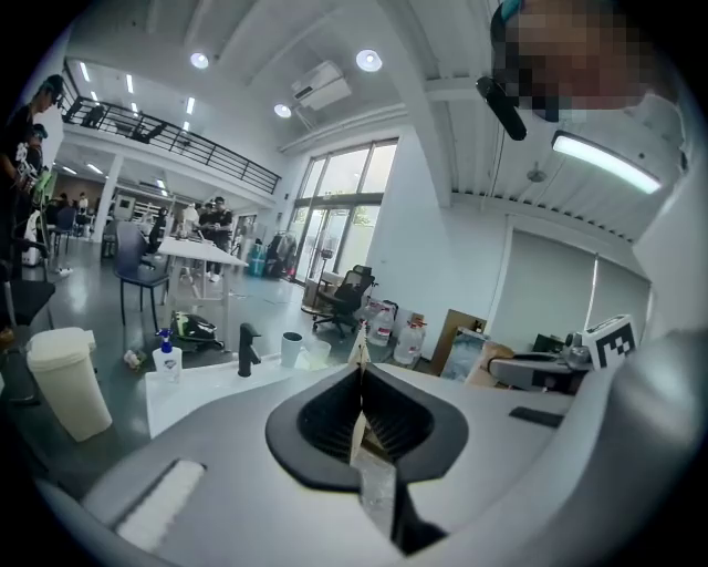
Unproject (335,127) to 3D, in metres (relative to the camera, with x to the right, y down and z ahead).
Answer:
(-0.546, -4.181, 3.595)

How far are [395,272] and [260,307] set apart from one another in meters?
2.229

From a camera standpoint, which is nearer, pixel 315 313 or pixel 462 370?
pixel 462 370

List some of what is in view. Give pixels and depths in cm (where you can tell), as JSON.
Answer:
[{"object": "black faucet", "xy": [246, 349], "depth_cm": 40.2}, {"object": "paler cup", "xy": [315, 351], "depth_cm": 62.6}, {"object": "white cup", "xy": [291, 349], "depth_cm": 56.2}, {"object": "soap bottle", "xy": [167, 356]}]

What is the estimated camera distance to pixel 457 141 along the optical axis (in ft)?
4.407

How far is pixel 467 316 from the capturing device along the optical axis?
7.201ft

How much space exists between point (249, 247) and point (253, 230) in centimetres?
70.8

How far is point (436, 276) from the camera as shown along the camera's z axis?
251.2 cm

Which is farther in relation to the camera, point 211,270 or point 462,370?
point 211,270

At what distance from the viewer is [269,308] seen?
2.270 metres

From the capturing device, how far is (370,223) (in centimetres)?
354.3

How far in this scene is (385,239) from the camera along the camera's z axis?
118.52 inches

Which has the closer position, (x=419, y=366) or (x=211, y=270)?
(x=419, y=366)

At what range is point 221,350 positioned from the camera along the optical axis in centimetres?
106.3

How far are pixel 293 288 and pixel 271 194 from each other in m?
3.636

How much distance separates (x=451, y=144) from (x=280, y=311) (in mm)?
3089

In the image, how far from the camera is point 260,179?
463.5 cm

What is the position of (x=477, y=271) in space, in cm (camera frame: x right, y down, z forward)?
(182.5, -14.1, 219.3)
